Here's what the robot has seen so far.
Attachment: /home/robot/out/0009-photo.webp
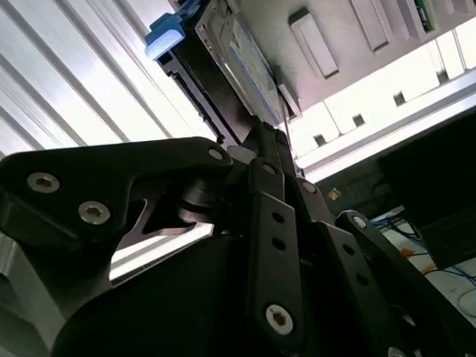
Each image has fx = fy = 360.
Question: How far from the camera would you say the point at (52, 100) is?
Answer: 32.4 cm

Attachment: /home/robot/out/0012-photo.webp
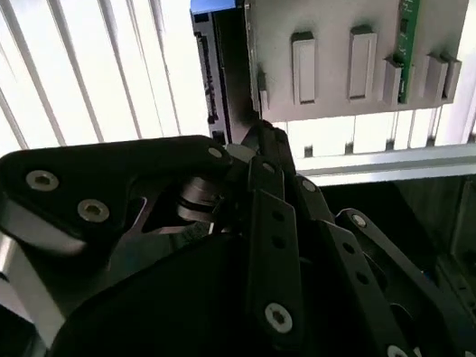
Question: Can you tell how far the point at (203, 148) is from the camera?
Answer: 11.3 cm

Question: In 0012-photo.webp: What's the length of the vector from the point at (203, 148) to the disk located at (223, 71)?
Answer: 5.3 cm

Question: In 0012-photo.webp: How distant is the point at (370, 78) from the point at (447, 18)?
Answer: 7.2 cm

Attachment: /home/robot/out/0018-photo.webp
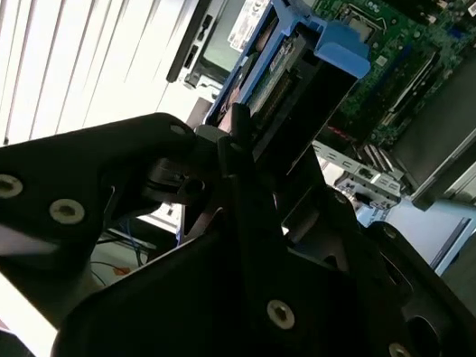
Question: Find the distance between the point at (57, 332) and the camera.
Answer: 6.2 cm

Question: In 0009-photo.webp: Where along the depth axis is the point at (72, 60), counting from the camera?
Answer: 30.3 cm

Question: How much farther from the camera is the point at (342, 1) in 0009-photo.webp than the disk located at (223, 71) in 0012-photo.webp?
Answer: 11.4 cm

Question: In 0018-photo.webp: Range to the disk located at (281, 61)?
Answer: 14.2 cm

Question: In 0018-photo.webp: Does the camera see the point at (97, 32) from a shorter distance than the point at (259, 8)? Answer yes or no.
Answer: No

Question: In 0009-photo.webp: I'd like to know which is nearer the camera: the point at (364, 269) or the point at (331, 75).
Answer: The point at (364, 269)

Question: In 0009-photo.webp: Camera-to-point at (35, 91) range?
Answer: 31.9 cm

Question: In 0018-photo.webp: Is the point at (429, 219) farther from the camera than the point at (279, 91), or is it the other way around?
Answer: The point at (429, 219)

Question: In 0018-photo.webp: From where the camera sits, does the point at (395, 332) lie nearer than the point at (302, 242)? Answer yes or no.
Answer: Yes

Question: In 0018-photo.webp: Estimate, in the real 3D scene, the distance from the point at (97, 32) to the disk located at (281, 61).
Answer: 47.7 cm

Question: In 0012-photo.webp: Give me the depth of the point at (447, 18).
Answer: 27.1 cm

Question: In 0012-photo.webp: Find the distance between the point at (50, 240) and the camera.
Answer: 7.1 cm

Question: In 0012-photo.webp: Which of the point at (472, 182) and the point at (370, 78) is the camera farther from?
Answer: The point at (472, 182)

